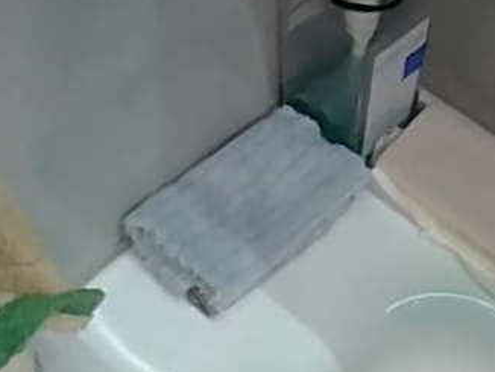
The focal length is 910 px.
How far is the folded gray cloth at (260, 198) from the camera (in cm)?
56.5
